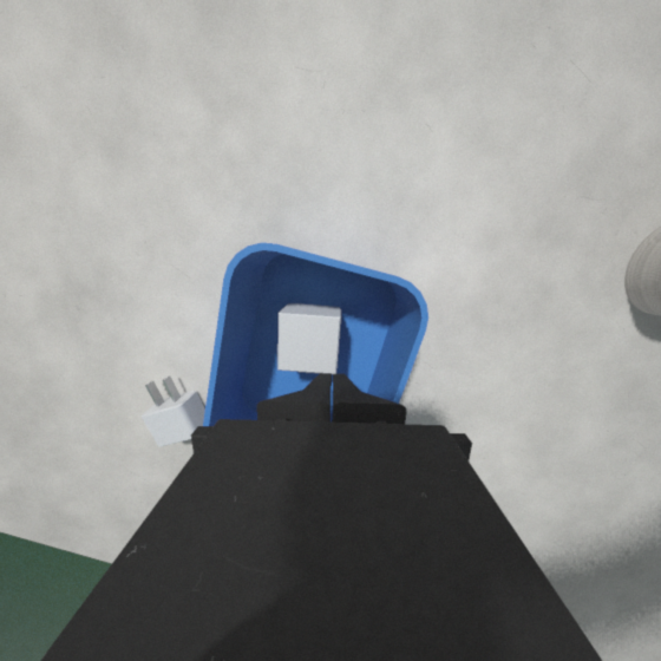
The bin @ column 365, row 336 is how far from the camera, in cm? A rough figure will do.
16 cm, roughly.
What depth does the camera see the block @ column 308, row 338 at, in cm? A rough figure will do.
Somewhere near 13 cm.
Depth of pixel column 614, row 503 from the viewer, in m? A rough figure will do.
About 0.20 m from the camera.
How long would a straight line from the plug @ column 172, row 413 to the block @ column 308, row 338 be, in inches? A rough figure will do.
That's roughly 4 in.
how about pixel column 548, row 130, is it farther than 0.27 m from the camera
nope
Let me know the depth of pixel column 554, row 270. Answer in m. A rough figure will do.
The camera is 0.15 m from pixel column 554, row 270.
